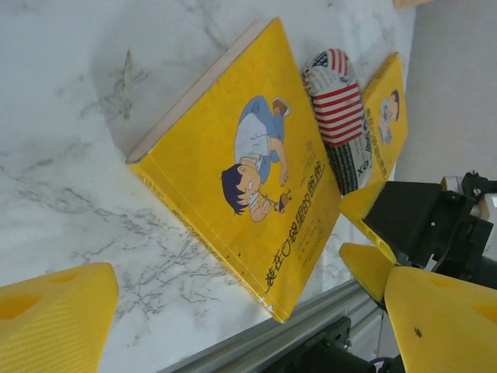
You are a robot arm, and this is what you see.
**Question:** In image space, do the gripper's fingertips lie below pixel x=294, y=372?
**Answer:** No.

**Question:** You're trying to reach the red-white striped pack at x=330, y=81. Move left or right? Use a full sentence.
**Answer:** In this image, the red-white striped pack at x=330, y=81 sits on the gripper's right.

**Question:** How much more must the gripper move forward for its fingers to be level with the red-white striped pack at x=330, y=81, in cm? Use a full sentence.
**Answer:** The forward offset of the red-white striped pack at x=330, y=81 from the gripper's fingertips along the gripper's pointing direction is 20.1 cm.

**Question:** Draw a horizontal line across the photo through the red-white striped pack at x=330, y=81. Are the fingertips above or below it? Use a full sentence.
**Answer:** In the photo, the fingertips are below the red-white striped pack at x=330, y=81.

